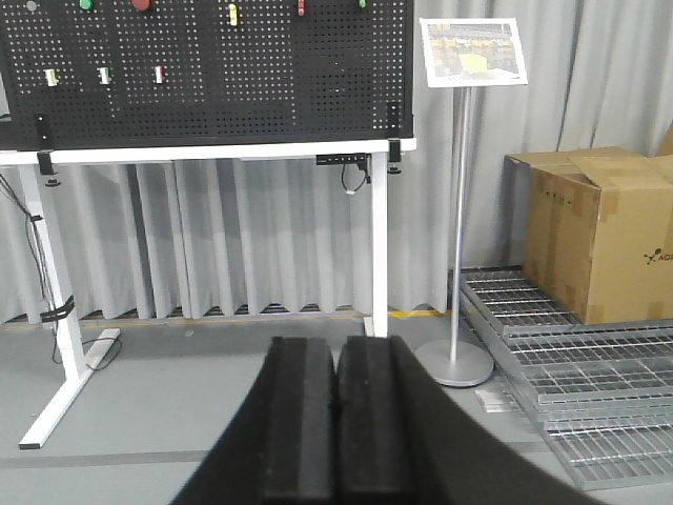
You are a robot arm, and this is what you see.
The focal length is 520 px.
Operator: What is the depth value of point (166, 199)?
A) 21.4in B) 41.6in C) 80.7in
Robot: C
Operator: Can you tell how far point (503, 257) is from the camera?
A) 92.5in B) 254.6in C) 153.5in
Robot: A
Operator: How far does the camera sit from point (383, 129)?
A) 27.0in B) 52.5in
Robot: B
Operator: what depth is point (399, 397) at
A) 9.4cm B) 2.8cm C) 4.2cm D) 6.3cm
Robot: A
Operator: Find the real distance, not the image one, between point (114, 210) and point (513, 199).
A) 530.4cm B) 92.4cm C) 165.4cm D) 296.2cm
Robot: C
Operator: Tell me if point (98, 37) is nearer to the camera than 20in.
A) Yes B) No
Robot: B
